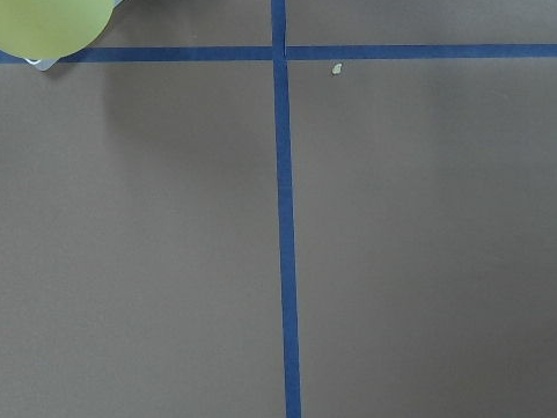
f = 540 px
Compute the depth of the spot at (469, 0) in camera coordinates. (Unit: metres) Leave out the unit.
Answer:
0.371
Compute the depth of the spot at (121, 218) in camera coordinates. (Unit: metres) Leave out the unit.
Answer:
0.356
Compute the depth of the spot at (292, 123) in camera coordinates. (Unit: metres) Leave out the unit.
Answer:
0.363
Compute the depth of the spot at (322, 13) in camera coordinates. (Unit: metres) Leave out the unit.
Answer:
0.367
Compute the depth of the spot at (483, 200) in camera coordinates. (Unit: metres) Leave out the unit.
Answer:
0.364
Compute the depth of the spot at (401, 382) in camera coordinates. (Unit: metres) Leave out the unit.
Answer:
0.356
